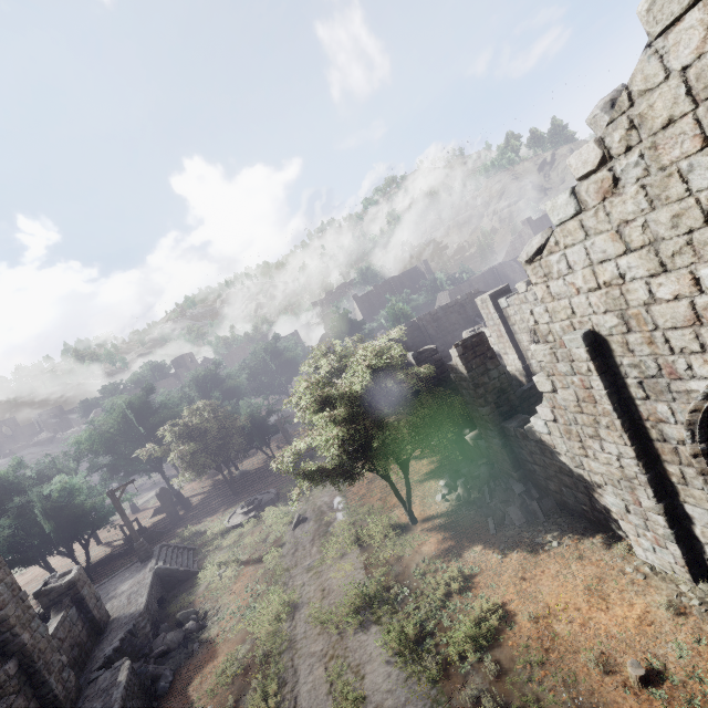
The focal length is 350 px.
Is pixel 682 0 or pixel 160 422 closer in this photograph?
pixel 682 0

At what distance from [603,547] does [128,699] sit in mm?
14792

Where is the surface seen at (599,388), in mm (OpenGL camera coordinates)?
(5089, -724, -7352)

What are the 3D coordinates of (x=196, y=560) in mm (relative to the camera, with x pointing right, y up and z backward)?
(-9637, -12612, -21641)

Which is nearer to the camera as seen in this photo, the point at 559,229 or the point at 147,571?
the point at 559,229

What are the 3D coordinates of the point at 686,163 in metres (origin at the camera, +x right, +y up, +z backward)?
(4.35, 2.50, -4.64)

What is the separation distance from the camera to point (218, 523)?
24.8 metres

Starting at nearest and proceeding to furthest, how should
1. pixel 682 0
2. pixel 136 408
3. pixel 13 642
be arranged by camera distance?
pixel 682 0
pixel 13 642
pixel 136 408

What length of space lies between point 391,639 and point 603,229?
1072 cm

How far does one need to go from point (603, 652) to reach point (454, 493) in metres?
8.21

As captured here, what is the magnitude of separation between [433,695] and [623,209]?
10548 mm

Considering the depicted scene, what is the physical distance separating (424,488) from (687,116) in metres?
15.9

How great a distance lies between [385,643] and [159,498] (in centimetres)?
2835

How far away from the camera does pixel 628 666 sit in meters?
6.53

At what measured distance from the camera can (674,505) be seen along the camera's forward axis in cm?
743

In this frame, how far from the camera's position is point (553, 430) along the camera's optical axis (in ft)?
32.7

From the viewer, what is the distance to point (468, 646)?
852cm

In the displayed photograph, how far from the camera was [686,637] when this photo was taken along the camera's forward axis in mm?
6754

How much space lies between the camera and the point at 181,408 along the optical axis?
138ft

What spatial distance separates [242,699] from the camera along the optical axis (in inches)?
414

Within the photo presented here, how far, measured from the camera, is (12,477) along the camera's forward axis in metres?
28.8

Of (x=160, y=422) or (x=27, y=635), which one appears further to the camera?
(x=160, y=422)

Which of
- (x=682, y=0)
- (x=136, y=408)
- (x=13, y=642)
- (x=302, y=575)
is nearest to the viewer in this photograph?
(x=682, y=0)
